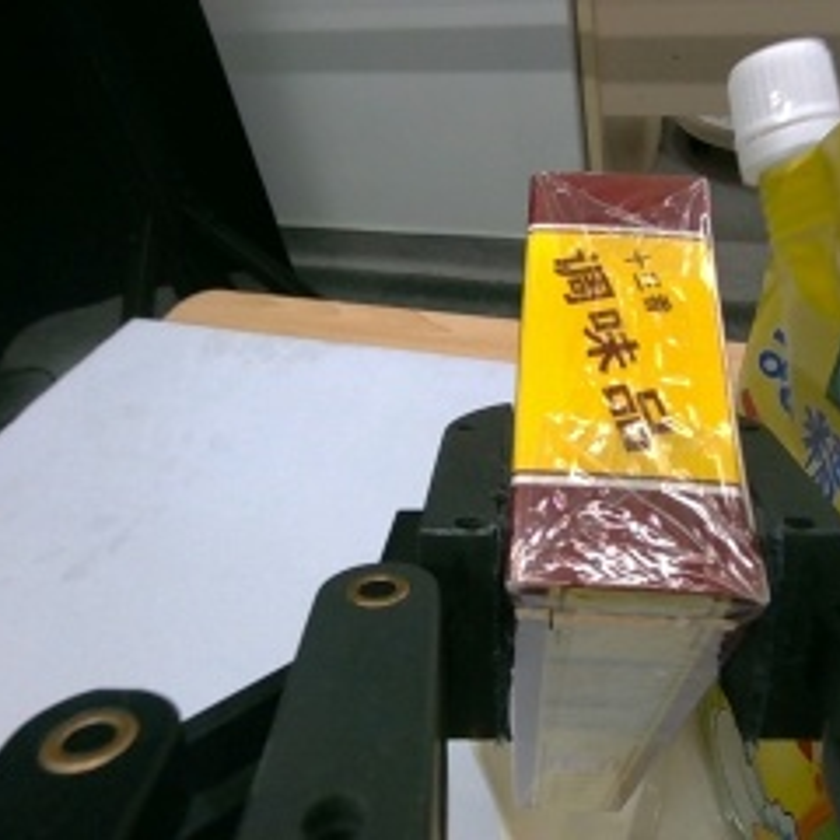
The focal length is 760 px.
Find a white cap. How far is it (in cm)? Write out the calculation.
Pixel: (778, 85)
Edges: (732, 121), (837, 95)
Apparent size = sqrt((837 - 732)^2 + (121 - 95)^2) = 108 px
Physical size ≈ 1.9 cm
Distance = focal length * physical size / apparent size = 760 * 1.9 / 108 = 13.4 cm
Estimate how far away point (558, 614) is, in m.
0.076
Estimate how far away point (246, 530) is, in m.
0.359
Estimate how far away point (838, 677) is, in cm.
7.5
